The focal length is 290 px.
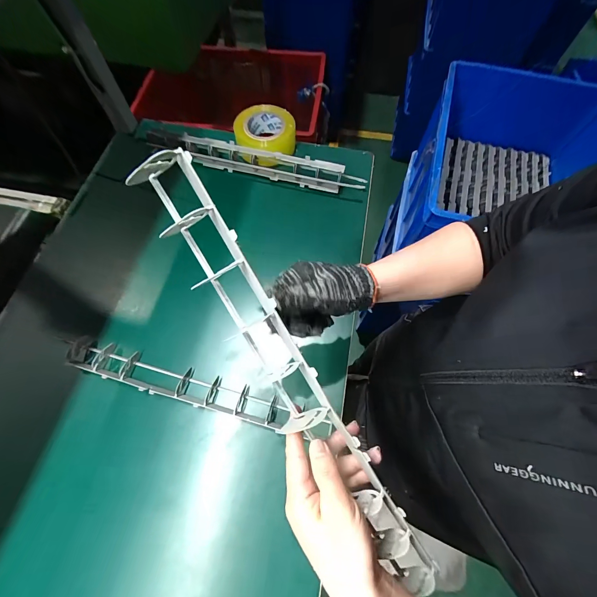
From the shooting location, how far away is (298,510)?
0.238 metres

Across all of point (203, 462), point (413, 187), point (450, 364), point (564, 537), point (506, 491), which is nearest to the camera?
point (564, 537)

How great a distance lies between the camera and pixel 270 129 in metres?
0.682

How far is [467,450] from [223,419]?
1.126 ft

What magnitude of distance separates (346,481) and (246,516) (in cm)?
21.3

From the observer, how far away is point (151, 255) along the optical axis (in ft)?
1.850

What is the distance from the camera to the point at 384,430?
44.5 centimetres

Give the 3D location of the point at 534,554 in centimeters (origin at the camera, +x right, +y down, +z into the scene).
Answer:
(13.5, 14.6, 16.8)

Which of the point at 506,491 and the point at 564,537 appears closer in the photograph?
the point at 564,537

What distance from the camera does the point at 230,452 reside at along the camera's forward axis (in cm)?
43.4

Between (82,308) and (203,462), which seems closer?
(203,462)

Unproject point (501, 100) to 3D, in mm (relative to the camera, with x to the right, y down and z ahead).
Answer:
(571, -557, 814)

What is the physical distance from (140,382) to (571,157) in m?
1.242

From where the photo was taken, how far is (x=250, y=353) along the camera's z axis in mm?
476

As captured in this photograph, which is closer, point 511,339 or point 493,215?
point 511,339

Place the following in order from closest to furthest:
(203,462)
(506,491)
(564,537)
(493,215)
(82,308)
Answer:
(564,537) < (506,491) < (493,215) < (203,462) < (82,308)

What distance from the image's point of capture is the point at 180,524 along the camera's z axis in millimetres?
400

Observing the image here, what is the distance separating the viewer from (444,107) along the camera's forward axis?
0.684 metres

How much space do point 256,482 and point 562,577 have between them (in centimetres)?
35.1

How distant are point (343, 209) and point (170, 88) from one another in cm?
99.7

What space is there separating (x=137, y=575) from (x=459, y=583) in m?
0.531

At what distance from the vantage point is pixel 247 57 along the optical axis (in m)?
1.395

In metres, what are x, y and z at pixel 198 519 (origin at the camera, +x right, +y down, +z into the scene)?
(-0.135, 0.300, 0.402)
